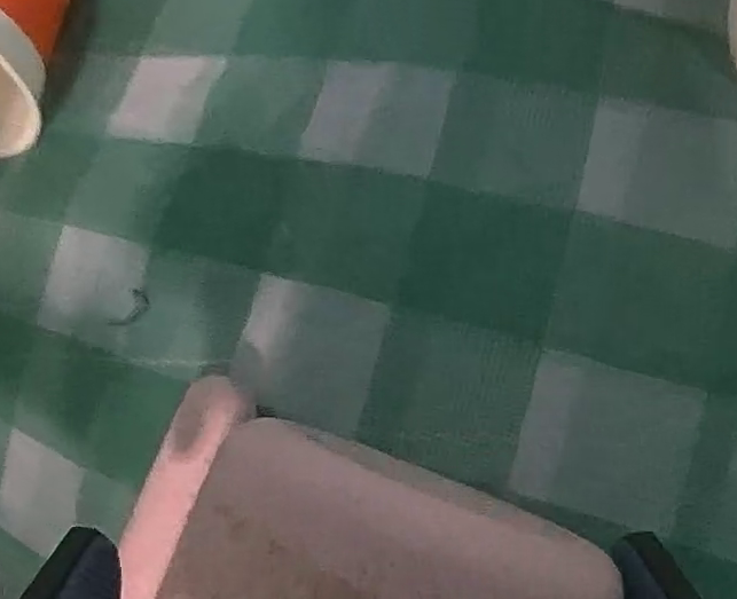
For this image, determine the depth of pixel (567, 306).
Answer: 144mm, roughly.
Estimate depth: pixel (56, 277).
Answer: 195mm or so.
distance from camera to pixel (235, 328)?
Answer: Around 169mm.
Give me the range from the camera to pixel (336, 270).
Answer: 164mm from the camera.
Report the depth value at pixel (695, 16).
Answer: Maybe 149mm.
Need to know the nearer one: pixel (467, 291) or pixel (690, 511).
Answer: Pixel (690, 511) is the nearer one.
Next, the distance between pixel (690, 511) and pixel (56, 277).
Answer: It comes to 177mm.
